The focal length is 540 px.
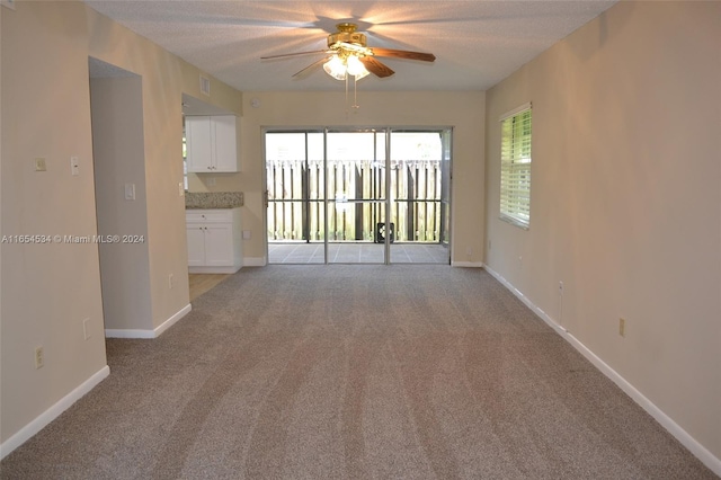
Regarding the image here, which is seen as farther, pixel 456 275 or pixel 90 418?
pixel 456 275

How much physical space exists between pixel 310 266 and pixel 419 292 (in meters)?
2.18

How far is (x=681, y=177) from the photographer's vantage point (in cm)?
272

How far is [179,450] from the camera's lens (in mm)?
2668

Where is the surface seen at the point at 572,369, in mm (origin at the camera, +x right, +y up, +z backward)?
(1461, -887, -3723)

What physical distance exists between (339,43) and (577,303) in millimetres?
2644

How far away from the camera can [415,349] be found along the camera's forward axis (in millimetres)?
4129

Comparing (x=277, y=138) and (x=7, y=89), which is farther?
(x=277, y=138)

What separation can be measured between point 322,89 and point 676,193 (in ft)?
17.5

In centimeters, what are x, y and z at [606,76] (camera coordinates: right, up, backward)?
(165, 110, -362)

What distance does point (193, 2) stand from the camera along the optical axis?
3439 millimetres

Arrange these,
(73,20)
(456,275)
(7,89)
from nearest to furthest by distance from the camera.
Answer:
(7,89), (73,20), (456,275)

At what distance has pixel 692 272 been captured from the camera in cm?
263

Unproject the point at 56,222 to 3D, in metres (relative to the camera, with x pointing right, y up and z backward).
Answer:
(-1.72, 0.10, -3.07)

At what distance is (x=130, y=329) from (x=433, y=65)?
152 inches

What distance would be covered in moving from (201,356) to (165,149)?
1835mm

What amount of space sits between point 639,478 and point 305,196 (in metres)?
6.44

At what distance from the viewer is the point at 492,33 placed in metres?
4.27

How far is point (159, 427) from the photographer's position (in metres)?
2.91

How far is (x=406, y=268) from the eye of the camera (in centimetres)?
751

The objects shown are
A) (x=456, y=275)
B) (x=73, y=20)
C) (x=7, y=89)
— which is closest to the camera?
(x=7, y=89)

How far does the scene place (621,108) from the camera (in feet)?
11.1

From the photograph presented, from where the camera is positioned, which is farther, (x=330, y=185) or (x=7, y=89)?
(x=330, y=185)
